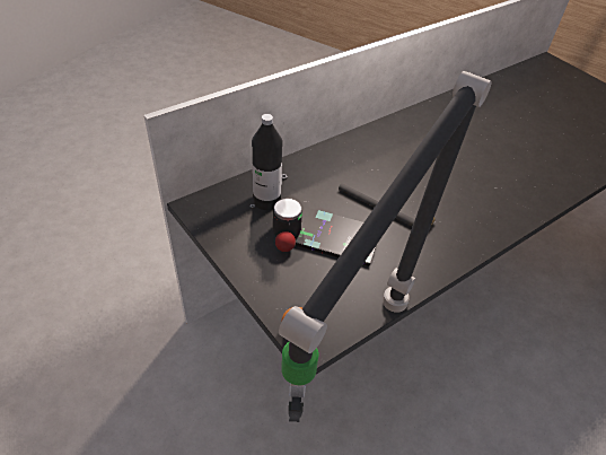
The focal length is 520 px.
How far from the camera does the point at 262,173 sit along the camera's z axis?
1.555 m

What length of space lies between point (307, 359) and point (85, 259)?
1.782 m

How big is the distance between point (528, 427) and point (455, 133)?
4.385 feet

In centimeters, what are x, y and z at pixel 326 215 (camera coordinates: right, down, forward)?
(7.3, -3.8, 163.6)

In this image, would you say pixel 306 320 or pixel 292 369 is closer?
pixel 306 320

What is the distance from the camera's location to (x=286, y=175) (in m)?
1.767

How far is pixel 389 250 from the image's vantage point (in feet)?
5.145

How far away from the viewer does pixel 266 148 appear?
4.896 ft

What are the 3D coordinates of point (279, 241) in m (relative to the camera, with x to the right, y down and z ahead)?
(-0.068, 0.040, 1.504)

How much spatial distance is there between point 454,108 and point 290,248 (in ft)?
2.218

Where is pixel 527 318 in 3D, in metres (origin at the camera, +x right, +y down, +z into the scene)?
(0.971, 0.396, 2.232)

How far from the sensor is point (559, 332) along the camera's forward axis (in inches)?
86.24

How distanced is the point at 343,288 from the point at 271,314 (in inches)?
23.12

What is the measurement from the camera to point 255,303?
1.404 metres

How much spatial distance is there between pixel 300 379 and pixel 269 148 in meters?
0.796

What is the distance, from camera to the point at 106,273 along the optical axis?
2.282m

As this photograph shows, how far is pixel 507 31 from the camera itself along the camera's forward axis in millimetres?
2220

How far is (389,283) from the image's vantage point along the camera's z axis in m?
1.355

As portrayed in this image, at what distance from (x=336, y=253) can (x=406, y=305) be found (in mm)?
256
